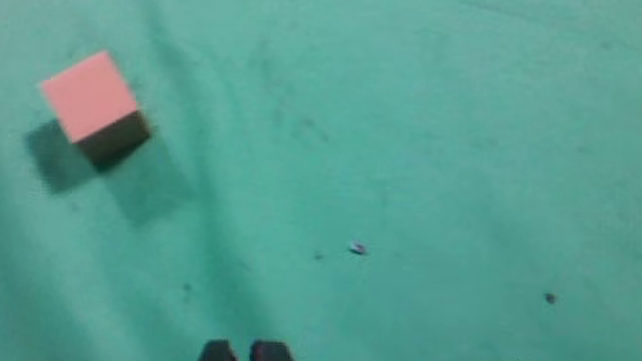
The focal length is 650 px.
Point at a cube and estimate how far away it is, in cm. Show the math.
Location: (92, 105)
Edges: (74, 65), (121, 158)
Apparent size = sqrt((121 - 74)^2 + (158 - 65)^2) = 104 px
Real size ≈ 4.5 cm
Distance from the camera = focal length * real size / apparent size = 650 * 4.5 / 104 = 28.1 cm
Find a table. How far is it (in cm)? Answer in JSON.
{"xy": [457, 109], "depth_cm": 29.5}
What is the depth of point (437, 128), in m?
0.293
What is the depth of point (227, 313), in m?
0.274
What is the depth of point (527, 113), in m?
0.293
